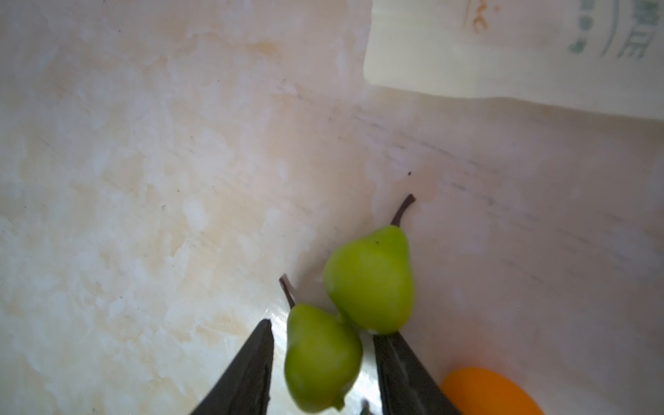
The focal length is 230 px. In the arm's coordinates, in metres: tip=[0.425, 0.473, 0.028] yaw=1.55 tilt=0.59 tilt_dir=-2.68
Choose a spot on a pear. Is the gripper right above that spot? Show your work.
Pear: at (323, 344)
Going straight down, the gripper lands at: (320, 330)
Error right in the picture ≈ 0.005 m
Error up in the picture ≈ 0.001 m
Picture right, in the arm's axes = (cos(yaw), sin(yaw)) = (cos(1.55), sin(1.55)) = (0.021, 1.000)
Picture up, in the arm's axes = (-sin(yaw), cos(yaw)) = (-1.000, 0.021)
Move = error right × picture right + error up × picture up = 0.005 × (0.021, 1.000) + 0.001 × (-1.000, 0.021) = (-0.001, 0.005) m
Goal = tip + move = (0.425, 0.473) + (-0.001, 0.005) = (0.424, 0.478) m
Distance to move = √((-0.001)² + 0.005²) = 0.005 m
Lined up (within 0.02 m)? 0.005 < 0.02, so yes
